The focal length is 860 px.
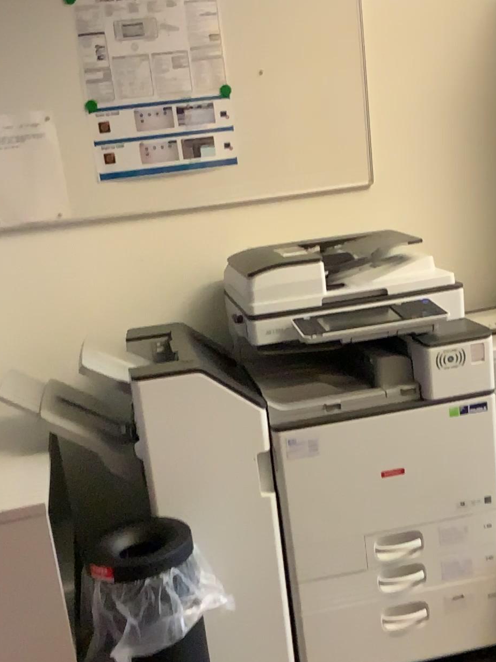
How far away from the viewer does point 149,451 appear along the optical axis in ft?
6.64

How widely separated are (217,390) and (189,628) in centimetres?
55

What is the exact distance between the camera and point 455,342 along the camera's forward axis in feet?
7.07

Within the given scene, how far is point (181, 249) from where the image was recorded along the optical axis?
104 inches

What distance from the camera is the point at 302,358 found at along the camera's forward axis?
2.38 m

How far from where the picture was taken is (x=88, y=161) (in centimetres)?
252

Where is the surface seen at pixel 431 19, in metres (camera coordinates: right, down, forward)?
(0.56, -0.95, 2.67)

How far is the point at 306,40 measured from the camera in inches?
102

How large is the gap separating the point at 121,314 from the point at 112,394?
1.62 feet

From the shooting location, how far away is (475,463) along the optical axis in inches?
85.4

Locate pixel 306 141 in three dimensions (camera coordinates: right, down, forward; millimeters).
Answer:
(178, -576, 2641)

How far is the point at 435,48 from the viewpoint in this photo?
2.68 meters

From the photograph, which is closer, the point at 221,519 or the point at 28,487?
the point at 28,487

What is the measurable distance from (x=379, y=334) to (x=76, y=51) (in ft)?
3.81

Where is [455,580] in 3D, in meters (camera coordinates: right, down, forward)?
(0.55, 0.67, 2.24)

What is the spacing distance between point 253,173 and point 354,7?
1.85 ft

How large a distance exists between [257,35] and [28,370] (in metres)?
1.20

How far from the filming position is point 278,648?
86.4 inches

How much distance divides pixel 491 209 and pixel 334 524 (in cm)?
125
